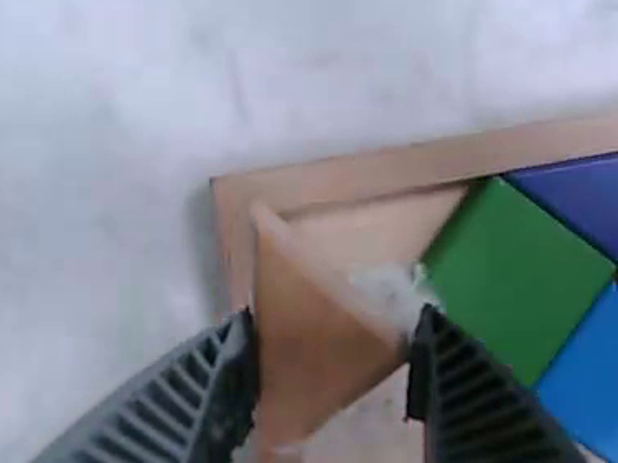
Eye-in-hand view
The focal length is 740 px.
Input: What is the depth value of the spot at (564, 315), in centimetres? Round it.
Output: approximately 16 centimetres
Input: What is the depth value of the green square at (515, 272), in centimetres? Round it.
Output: approximately 16 centimetres
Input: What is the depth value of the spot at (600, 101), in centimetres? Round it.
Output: approximately 17 centimetres
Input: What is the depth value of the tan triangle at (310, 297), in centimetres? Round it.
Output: approximately 12 centimetres
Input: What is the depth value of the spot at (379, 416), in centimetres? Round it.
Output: approximately 17 centimetres
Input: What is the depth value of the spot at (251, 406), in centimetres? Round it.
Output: approximately 12 centimetres
